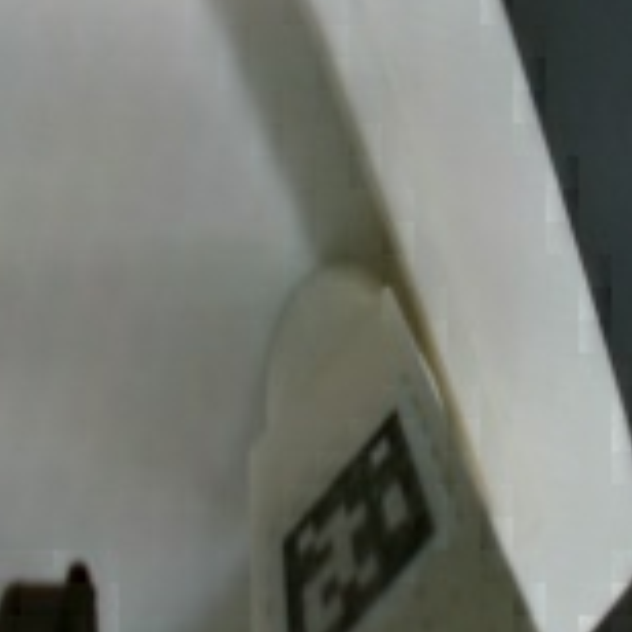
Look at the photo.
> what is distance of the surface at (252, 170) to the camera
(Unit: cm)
13.1 centimetres or so.
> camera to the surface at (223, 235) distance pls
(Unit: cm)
Close to 13.2 centimetres.
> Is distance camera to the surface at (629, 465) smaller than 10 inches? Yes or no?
yes
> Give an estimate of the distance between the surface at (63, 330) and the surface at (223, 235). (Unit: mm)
roughly 34 millimetres
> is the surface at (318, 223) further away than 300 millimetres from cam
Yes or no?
no
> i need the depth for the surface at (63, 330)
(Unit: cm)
13.2 centimetres.
